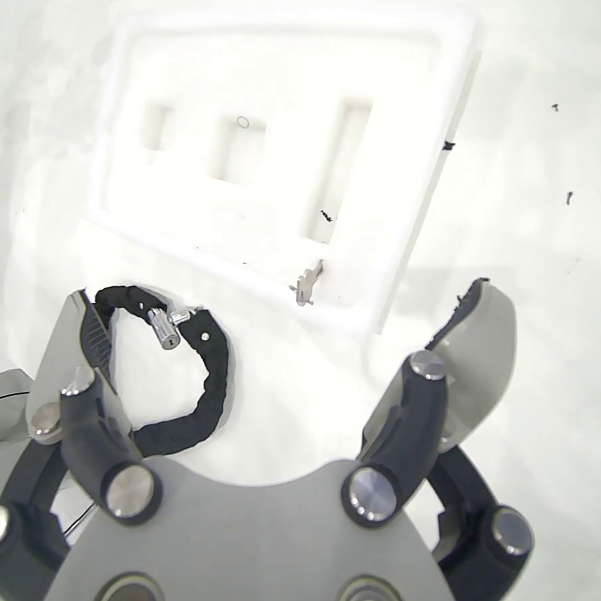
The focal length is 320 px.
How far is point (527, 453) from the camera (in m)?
0.20
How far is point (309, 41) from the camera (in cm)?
22.4
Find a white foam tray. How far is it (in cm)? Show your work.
Position in the image: (238, 127)
Edges: (223, 278), (306, 6)
Size in pixels = √((306 − 223)² + (278 − 6)²) = 284 px
Physical size ≈ 21.7 cm
Distance = focal length × physical size ÷ size in pixels = 320 × 21.7 ÷ 284 = 24.5 cm
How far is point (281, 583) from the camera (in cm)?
4.7
